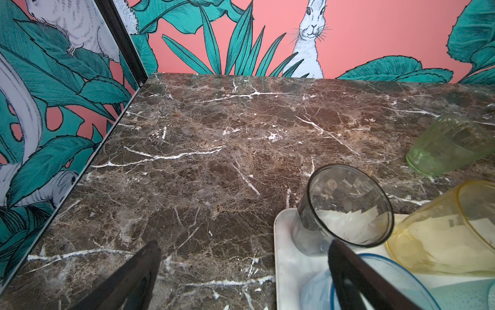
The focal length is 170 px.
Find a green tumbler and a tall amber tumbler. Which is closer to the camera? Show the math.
Green tumbler: at (435, 151), depth ~ 31.2 cm
Tall amber tumbler: at (442, 240), depth ~ 19.4 cm
Compare the depths: 19.4 < 31.2
Closer: tall amber tumbler
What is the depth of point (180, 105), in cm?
48.9
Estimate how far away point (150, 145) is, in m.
0.41
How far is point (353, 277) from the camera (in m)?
0.07
